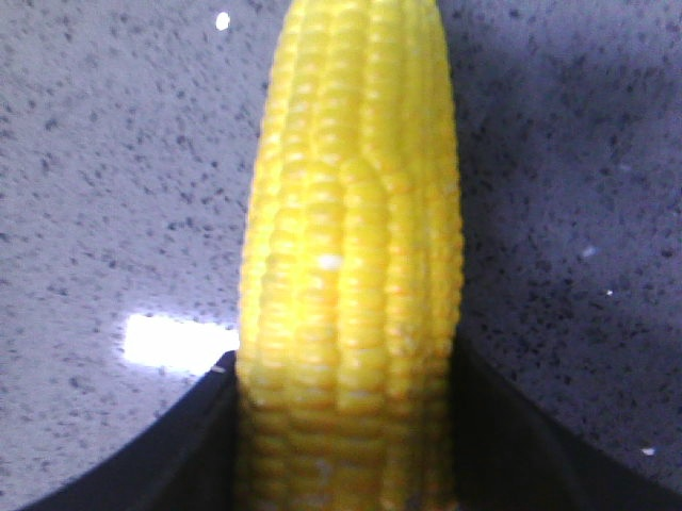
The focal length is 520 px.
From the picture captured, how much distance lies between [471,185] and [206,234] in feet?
0.260

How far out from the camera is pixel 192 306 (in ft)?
0.519

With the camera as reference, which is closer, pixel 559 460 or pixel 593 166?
pixel 559 460

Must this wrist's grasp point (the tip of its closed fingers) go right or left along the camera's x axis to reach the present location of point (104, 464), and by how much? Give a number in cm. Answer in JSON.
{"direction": "left", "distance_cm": 3.4}

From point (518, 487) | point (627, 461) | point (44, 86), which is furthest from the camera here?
point (44, 86)

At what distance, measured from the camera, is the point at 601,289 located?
0.144 metres

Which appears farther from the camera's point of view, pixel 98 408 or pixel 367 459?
pixel 98 408

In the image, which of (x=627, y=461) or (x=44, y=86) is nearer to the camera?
(x=627, y=461)

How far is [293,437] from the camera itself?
7.9 cm

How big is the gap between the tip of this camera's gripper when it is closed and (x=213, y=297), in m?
0.059

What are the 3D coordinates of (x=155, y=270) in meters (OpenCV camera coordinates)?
(-0.056, 0.008, 0.160)

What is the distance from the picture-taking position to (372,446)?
88 mm

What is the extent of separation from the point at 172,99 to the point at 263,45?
0.032 metres

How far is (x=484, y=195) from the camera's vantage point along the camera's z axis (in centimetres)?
14.8

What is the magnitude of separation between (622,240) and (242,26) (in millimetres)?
125

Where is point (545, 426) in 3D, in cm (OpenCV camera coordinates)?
(3.1, 2.7, 7.8)

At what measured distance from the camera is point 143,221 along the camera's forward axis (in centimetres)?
16.1

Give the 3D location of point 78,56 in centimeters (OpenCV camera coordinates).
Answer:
(-8.1, -5.8, 16.5)

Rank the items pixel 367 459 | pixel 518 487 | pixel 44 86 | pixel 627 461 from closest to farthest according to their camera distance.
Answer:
pixel 518 487 → pixel 367 459 → pixel 627 461 → pixel 44 86

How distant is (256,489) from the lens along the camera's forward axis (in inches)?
2.60

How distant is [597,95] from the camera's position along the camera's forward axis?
14.5cm

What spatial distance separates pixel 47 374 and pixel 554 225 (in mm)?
158

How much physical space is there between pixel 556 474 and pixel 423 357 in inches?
1.21

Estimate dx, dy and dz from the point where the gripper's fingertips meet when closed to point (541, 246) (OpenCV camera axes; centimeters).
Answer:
(5.3, -3.1, 2.9)

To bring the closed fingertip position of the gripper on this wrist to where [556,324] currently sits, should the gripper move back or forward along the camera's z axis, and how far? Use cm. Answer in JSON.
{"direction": "forward", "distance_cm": 2.8}

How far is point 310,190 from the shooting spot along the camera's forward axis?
0.096 meters
